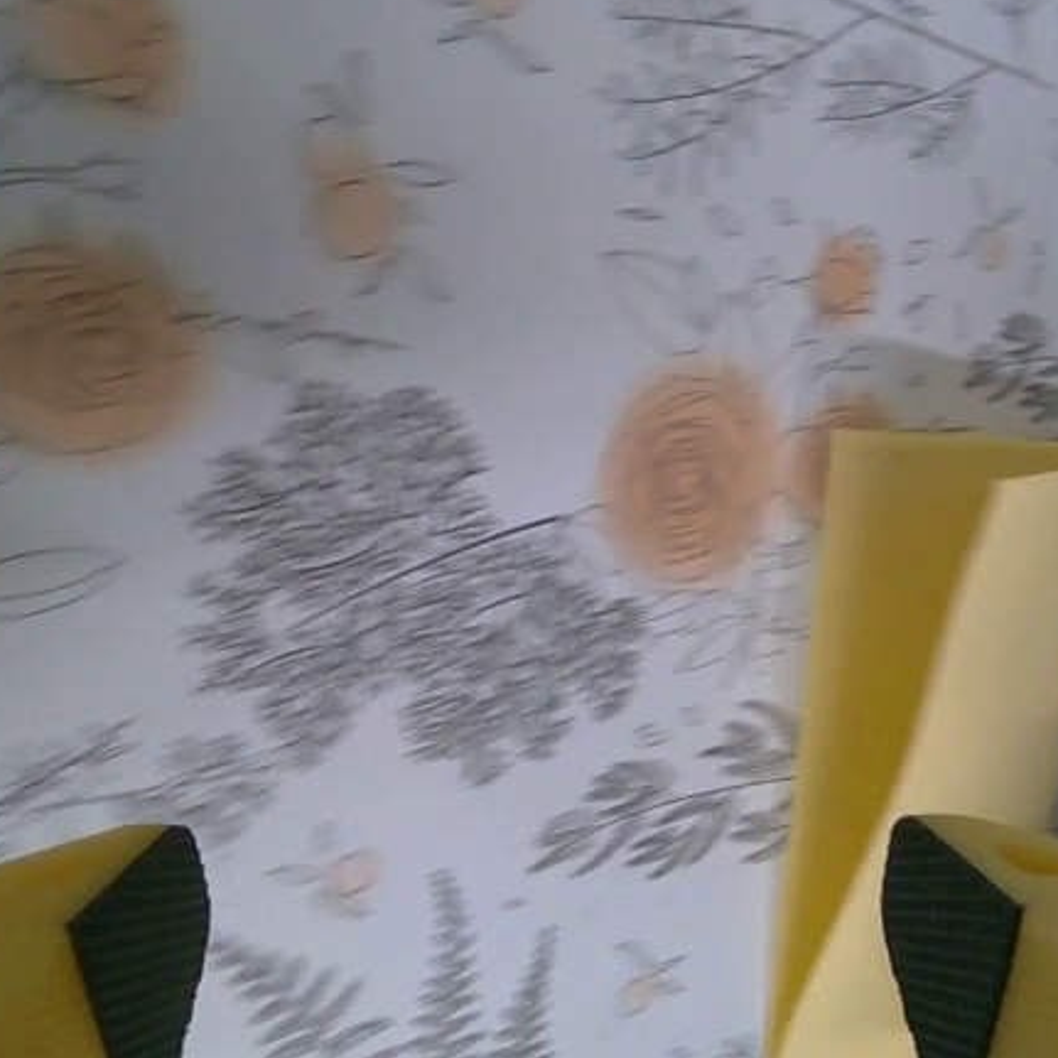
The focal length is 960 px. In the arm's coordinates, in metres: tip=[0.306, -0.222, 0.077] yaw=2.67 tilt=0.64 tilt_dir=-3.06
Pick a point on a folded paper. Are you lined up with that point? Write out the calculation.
Folded paper: pixel (938, 634)
Spot straight below the gripper: (317, 692)
Error right in the image ≈ 0.118 m
Error up in the image ≈ -0.004 m
Image right, in the arm's axes = (cos(yaw), sin(yaw)) = (cos(2.67), sin(2.67)) = (-0.891, 0.454)
Image up, in the arm's axes = (-sin(yaw), cos(yaw)) = (-0.454, -0.891)
Move = error right × image right + error up × image up = 0.118 × (-0.891, 0.454) + (-0.004) × (-0.454, -0.891) = (-0.103, 0.057) m
Target = tip + move = (0.306, -0.222) + (-0.103, 0.057) = (0.203, -0.165) m
Length of the move = √((-0.103)² + 0.057²) = 0.118 m
Lined up (within 0.02 m)? 0.118 ≥ 0.02, so no
